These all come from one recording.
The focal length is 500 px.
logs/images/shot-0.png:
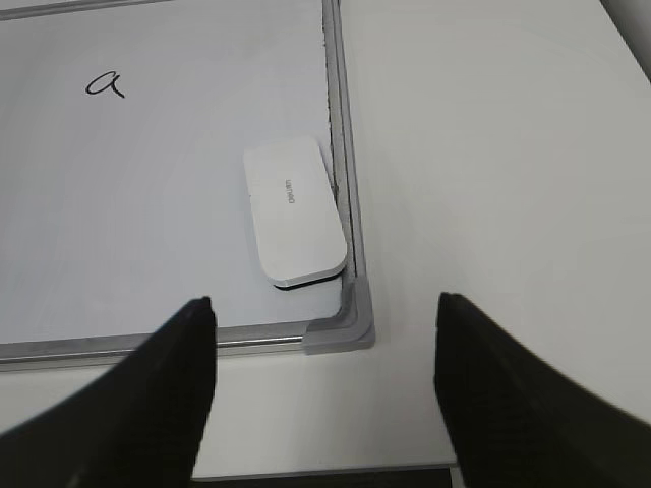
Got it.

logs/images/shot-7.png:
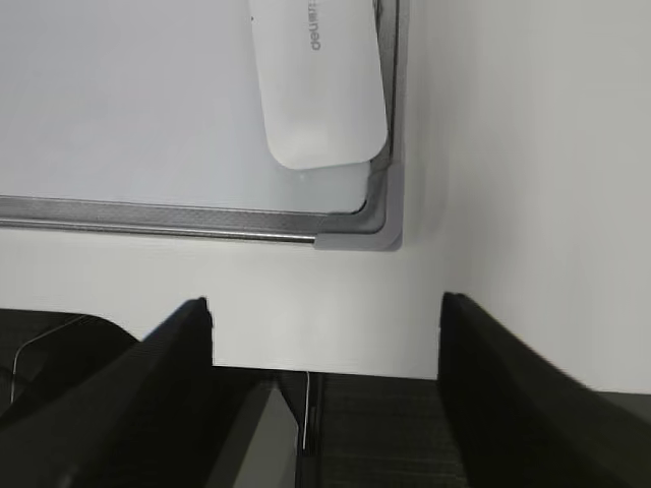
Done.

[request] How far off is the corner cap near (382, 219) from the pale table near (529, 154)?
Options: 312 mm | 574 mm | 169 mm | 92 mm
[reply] 92 mm
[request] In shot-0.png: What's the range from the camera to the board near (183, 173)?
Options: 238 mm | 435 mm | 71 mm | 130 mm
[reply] 435 mm
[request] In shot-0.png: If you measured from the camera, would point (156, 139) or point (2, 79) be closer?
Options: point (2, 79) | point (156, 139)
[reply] point (156, 139)
